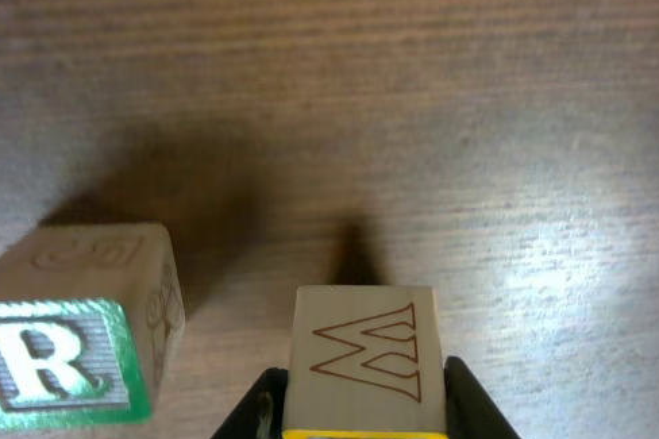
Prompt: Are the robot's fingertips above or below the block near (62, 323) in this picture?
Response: Below.

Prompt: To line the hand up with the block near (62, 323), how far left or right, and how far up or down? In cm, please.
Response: Left: 4.9 cm / up: 2.5 cm.

